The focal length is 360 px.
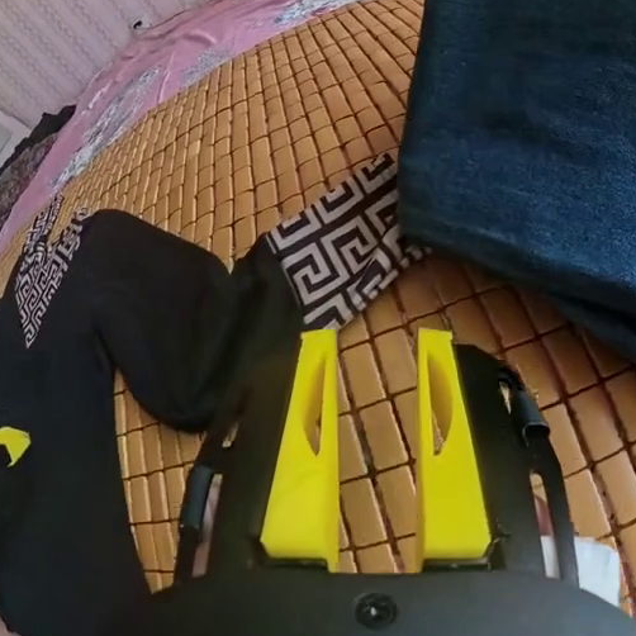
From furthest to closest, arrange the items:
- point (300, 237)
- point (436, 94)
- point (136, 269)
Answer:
1. point (136, 269)
2. point (300, 237)
3. point (436, 94)

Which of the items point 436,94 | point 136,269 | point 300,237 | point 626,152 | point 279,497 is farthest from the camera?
point 136,269

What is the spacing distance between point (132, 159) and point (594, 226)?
599mm

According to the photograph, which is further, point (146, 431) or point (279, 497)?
point (146, 431)

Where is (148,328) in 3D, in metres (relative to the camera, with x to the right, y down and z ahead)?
(-0.148, 0.008, 0.296)

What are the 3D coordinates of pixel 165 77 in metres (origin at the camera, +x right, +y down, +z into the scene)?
(-0.347, -0.509, 0.643)

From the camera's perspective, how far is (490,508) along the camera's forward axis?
5.7 centimetres

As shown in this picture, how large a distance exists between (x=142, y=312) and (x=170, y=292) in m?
0.035

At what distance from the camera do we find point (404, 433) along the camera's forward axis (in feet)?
0.613

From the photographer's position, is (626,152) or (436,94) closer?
(626,152)

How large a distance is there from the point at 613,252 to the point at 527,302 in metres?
0.067

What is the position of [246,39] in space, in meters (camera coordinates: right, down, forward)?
(-0.153, -0.514, 0.550)

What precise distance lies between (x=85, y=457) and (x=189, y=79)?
0.631 m

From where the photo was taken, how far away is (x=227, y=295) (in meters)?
0.265

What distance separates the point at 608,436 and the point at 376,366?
0.138 meters

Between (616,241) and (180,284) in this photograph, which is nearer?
(616,241)

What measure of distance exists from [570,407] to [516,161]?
5.17 inches

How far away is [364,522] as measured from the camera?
17.6 cm

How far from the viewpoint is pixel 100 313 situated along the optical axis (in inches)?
13.15

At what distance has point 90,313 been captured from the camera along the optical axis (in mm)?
342

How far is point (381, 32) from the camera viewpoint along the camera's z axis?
0.373 m

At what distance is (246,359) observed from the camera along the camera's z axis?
0.242m

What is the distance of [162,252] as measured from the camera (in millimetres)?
329
